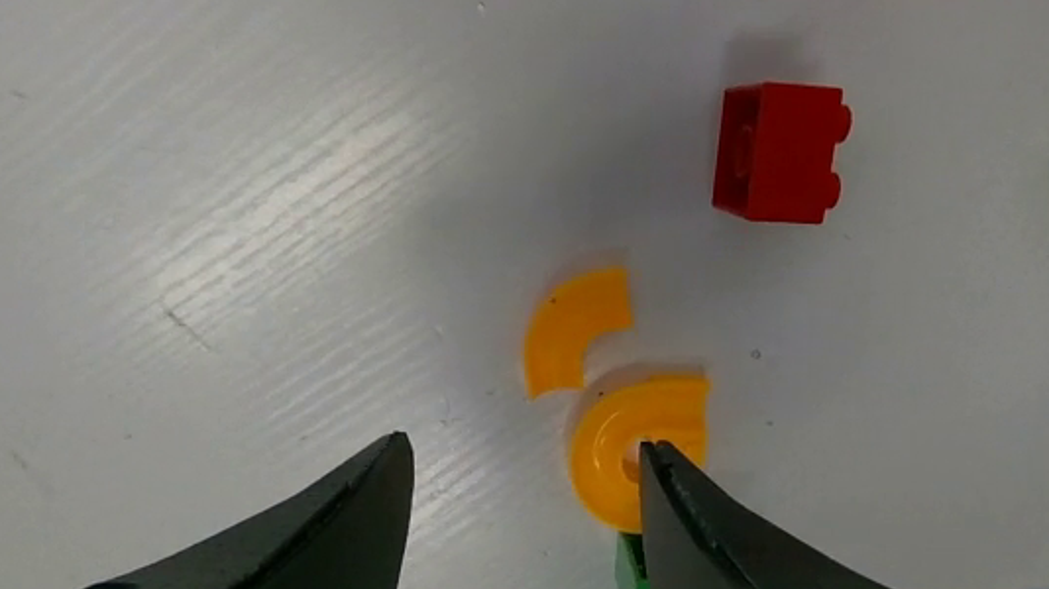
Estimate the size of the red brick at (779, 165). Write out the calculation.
Actual span ~ 3.2 cm
Edge pixels: (773, 223), (789, 83)
Span in pixels = sqrt((789 - 773)**2 + (223 - 83)**2) = 141 px
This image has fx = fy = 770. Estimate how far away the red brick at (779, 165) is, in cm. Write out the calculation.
Distance = focal length * actual span / span in pixels = 770 * 3.2 / 141 = 17.5 cm
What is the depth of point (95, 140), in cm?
19.4
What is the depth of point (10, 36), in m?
0.186
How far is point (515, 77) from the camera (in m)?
0.197
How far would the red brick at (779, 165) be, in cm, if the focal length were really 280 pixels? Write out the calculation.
Distance = focal length * actual span / span in pixels = 280 * 3.2 / 141 = 6.4 cm
